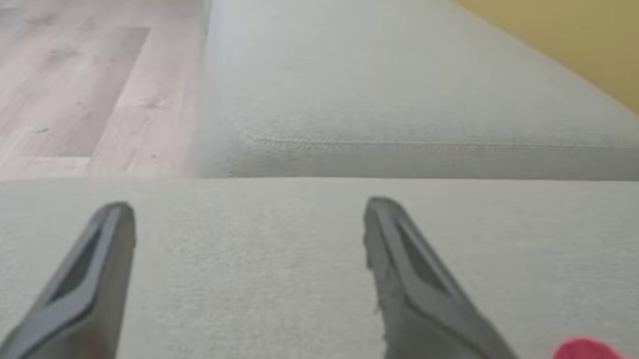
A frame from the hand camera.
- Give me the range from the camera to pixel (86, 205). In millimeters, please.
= 431
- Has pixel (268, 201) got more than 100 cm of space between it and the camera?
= No
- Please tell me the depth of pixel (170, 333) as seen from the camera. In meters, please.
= 0.309
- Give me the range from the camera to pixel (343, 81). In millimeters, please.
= 749
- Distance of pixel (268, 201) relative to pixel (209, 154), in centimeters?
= 26.8
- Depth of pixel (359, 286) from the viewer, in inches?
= 14.0
